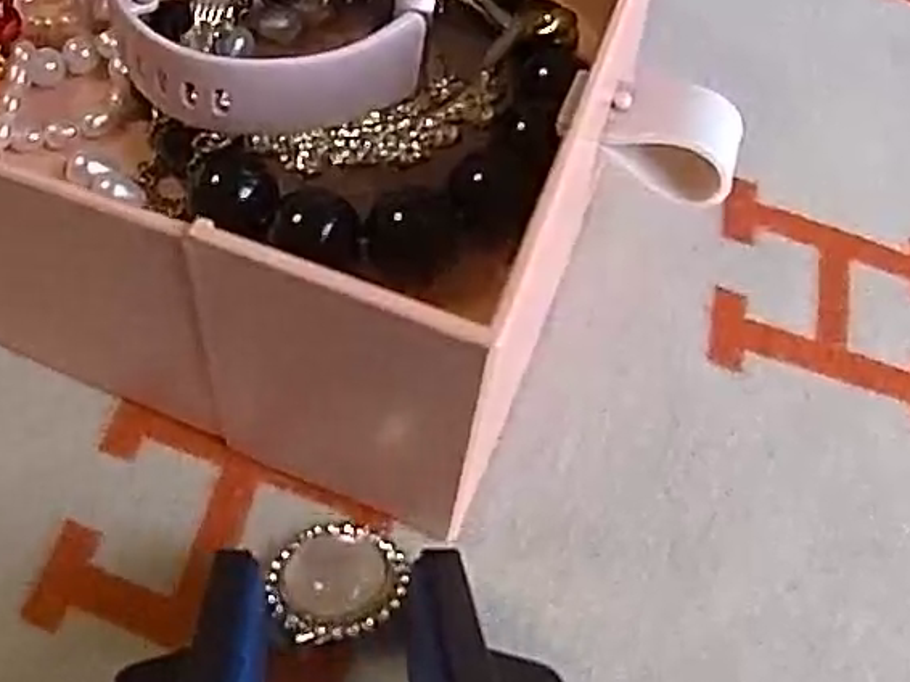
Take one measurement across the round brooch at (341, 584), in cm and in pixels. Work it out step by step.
Actual size ≈ 1.7 cm
Endpoints: (322, 522), (358, 639)
Size in the image = √((358 − 322)² + (639 − 522)²) = 122 px
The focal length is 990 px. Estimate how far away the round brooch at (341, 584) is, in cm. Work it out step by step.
Distance from the camera = focal length × actual size / size in the image = 990 × 1.7 / 122 = 13.8 cm
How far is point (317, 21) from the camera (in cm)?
18.3
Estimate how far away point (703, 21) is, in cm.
20.5
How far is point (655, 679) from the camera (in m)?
0.12
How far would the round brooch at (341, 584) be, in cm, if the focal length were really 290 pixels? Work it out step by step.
Distance from the camera = focal length × actual size / size in the image = 290 × 1.7 / 122 = 4.0 cm
